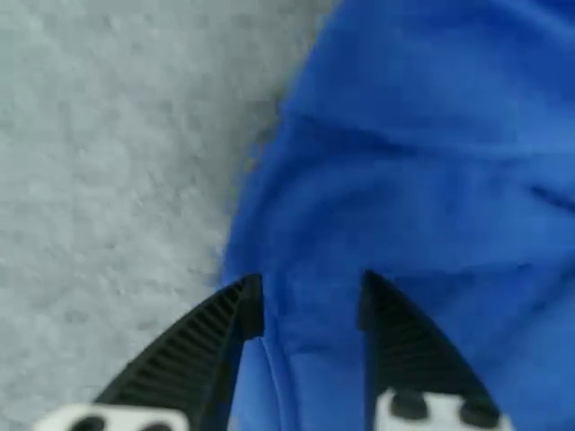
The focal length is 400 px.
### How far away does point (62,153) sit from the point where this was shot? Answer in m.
0.156m.

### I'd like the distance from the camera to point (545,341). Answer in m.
0.141m.

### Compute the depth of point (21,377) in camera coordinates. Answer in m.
0.166m.

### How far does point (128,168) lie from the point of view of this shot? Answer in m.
0.155m.

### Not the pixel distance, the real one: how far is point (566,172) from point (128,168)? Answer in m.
0.155m.

